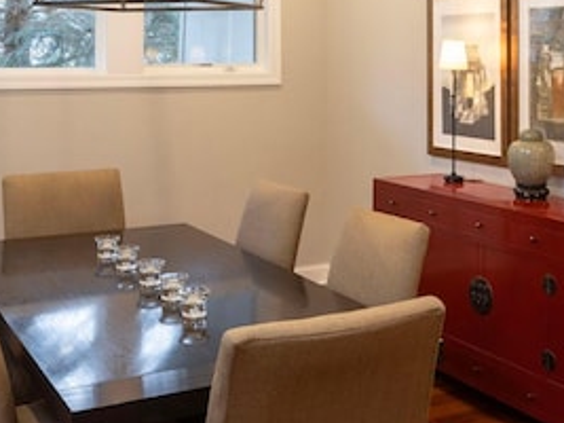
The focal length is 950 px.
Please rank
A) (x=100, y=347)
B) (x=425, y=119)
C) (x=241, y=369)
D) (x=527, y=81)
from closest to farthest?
(x=241, y=369)
(x=100, y=347)
(x=527, y=81)
(x=425, y=119)

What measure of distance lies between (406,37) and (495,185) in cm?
118

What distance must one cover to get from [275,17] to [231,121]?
2.32 feet

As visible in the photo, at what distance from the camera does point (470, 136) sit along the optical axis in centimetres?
472

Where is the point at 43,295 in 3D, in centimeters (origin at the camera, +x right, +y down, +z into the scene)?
(-75, 26, 310)

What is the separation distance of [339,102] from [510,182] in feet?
5.67

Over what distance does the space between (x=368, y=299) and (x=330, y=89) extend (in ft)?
10.3

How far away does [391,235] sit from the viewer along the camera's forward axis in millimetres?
3084

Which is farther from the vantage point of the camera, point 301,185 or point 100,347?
point 301,185

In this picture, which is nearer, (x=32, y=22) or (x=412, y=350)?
(x=412, y=350)

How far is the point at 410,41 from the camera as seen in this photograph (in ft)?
17.1

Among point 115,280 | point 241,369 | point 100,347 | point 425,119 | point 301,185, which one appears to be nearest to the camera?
point 241,369

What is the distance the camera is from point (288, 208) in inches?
148

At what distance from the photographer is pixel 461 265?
4.14m

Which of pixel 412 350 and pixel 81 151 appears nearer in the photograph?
pixel 412 350

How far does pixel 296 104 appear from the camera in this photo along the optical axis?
603cm

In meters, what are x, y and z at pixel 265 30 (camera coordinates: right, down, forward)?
(-0.10, -1.13, 5.94)

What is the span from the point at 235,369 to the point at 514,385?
2.26 metres

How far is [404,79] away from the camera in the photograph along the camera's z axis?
531 cm

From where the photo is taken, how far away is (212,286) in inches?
125

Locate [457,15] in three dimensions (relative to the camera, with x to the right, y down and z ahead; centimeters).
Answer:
(89, -99, 474)

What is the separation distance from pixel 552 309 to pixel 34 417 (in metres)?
1.93

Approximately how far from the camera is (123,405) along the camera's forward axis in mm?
2174
